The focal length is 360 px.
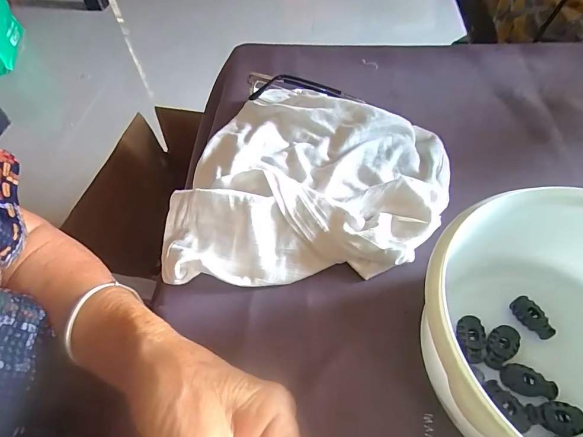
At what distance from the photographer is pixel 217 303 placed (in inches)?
10.25

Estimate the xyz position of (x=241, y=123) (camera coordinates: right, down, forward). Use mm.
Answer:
(-49, -93, 349)

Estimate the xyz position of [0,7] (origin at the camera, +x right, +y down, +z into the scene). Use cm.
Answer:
(-113.7, -82.2, 138.9)

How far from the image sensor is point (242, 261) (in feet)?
0.89

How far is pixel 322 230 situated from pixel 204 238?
95 mm

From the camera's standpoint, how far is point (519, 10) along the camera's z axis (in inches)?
18.24

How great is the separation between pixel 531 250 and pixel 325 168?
0.16 metres

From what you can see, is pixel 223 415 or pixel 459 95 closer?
pixel 223 415

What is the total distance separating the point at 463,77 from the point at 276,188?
10.33 inches

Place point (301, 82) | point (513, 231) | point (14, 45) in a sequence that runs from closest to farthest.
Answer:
1. point (513, 231)
2. point (301, 82)
3. point (14, 45)

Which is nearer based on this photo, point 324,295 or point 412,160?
point 324,295

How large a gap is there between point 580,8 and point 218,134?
45.5 centimetres

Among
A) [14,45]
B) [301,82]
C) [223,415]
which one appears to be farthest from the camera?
[14,45]

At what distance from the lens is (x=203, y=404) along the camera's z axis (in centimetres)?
16.7

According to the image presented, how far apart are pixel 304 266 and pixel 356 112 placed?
14.5cm

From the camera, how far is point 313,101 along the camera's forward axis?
0.34 meters

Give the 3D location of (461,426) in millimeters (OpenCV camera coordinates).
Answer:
(96, 117, 200)

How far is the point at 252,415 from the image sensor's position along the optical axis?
6.76 inches

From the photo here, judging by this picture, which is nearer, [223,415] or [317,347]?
[223,415]

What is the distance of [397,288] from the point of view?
0.839 feet

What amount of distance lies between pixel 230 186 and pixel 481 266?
196 millimetres

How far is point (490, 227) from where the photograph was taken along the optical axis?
8.95 inches

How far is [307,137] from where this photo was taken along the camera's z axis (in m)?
0.32
